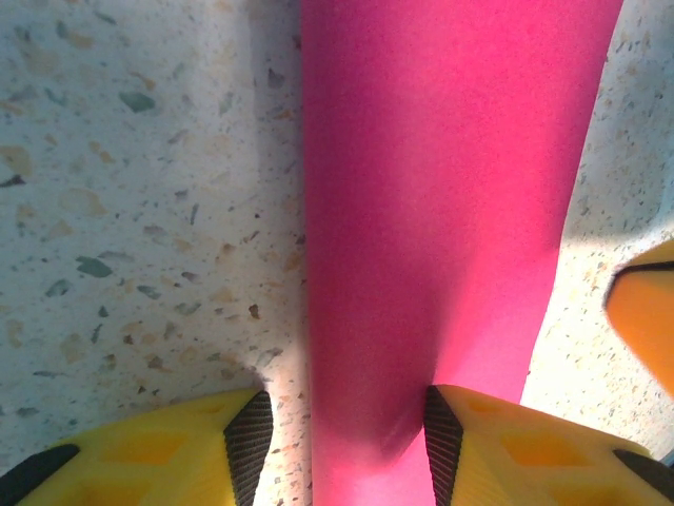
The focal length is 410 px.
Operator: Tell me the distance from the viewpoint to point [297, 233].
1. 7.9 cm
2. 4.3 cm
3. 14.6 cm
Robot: 1. 7.9 cm
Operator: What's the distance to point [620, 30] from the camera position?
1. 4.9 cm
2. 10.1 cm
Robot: 2. 10.1 cm
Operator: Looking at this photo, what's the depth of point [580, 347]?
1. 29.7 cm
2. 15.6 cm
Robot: 2. 15.6 cm
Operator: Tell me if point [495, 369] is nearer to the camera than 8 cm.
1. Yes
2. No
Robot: 2. No
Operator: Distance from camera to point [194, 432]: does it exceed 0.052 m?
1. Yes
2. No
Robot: 1. Yes
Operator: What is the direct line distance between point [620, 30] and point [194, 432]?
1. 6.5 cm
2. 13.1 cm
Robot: 2. 13.1 cm
